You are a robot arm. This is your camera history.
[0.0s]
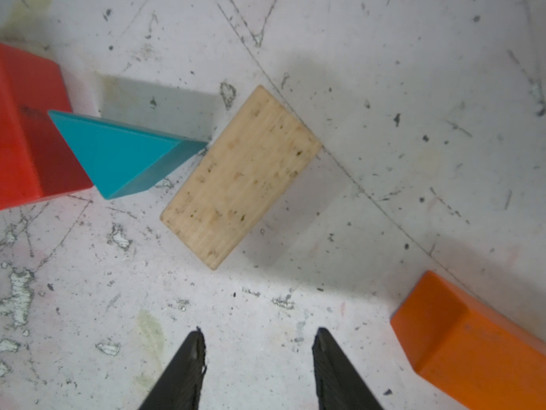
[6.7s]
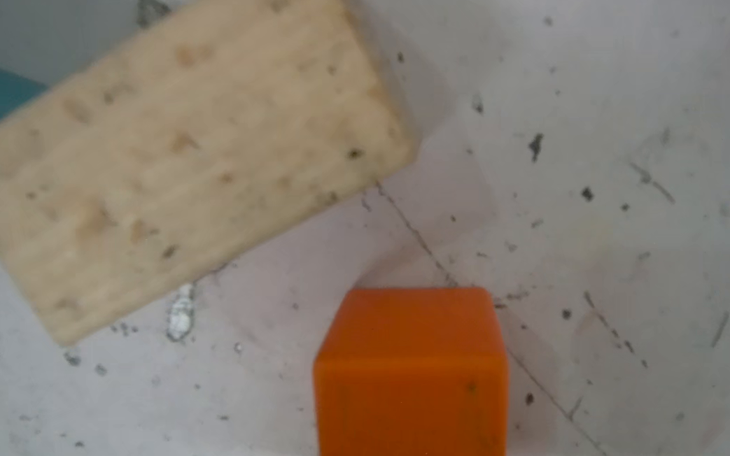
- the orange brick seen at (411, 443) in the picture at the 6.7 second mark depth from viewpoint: 0.072m
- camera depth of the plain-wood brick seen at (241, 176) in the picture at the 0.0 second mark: 0.094m
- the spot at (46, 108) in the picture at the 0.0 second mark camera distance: 0.110m
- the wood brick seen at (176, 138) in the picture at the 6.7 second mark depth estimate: 0.066m
